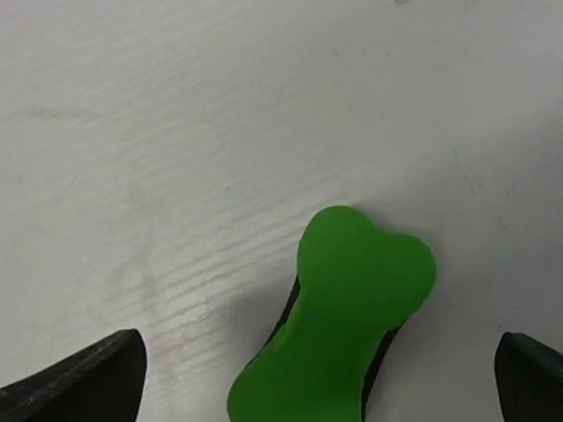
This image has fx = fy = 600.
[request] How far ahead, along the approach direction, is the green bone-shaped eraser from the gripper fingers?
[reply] 0.3 in
